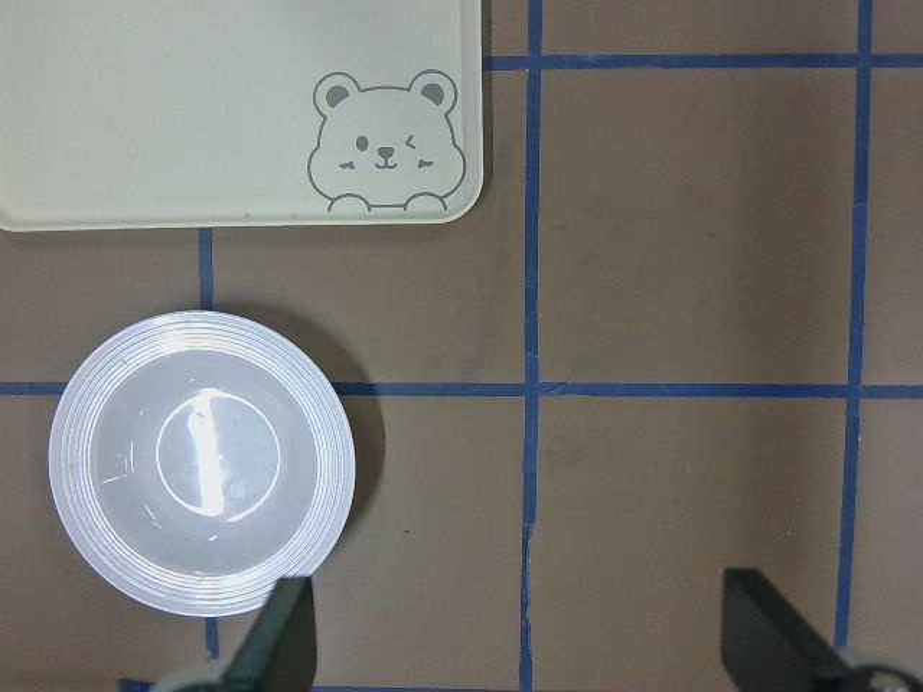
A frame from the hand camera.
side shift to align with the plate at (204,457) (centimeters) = left 21.0
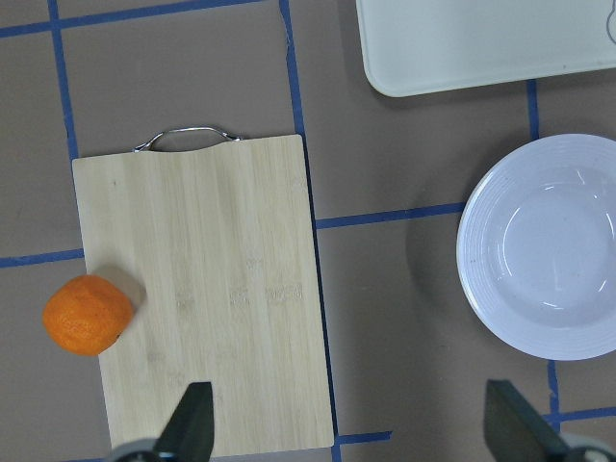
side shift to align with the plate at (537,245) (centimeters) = right 22.0
